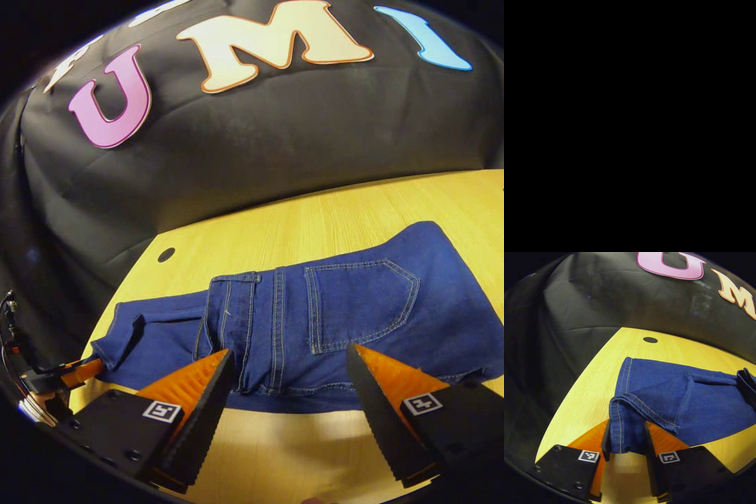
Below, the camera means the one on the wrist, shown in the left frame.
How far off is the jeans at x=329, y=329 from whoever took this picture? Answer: 20.2 cm
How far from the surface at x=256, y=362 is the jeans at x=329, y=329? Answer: 8.5 cm
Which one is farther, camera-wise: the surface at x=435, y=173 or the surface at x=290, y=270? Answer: the surface at x=435, y=173
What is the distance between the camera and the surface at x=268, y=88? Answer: 33.2 cm
